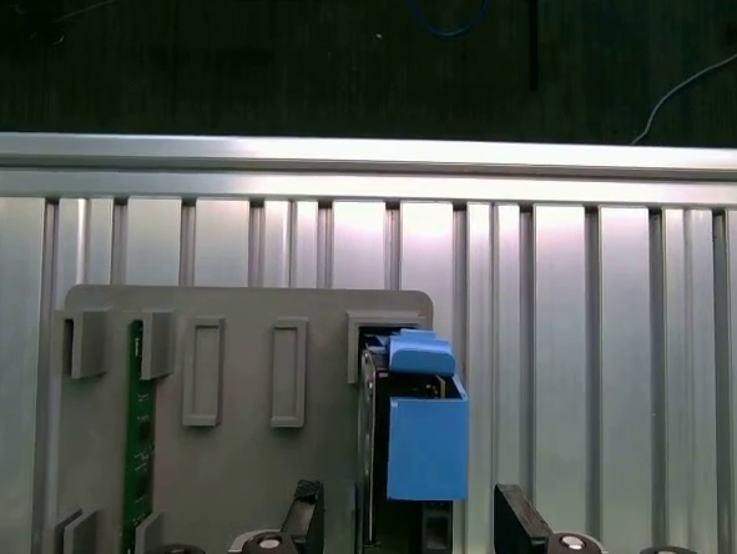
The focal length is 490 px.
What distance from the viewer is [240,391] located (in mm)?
274

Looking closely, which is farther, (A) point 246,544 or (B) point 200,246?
(B) point 200,246

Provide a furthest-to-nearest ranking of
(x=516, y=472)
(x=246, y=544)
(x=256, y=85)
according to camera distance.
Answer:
(x=256, y=85) → (x=516, y=472) → (x=246, y=544)

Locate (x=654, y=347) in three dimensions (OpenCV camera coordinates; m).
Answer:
(0.171, 0.042, 0.289)

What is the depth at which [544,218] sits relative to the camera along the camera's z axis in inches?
11.52

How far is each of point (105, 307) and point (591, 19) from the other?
50.31 inches

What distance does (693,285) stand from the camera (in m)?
0.290

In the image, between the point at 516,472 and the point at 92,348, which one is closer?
the point at 92,348

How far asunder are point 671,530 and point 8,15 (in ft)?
4.911

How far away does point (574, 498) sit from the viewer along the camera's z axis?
28.2 centimetres

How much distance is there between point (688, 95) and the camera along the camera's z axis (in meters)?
1.155

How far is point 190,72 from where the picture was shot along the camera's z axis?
113.2 centimetres

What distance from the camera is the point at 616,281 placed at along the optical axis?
0.291 metres

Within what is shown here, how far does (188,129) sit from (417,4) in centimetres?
60.1

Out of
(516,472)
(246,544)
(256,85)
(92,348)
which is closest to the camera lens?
(246,544)

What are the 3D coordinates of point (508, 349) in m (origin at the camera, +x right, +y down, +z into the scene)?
(0.082, 0.043, 0.287)

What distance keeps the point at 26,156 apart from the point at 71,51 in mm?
1060

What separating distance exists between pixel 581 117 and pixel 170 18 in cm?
97.7

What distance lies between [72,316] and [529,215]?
259mm

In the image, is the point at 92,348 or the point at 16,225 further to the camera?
the point at 16,225

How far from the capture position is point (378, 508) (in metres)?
0.130

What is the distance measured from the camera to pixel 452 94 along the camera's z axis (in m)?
1.140

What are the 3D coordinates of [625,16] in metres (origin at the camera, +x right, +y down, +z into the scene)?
(0.611, -0.619, 1.163)
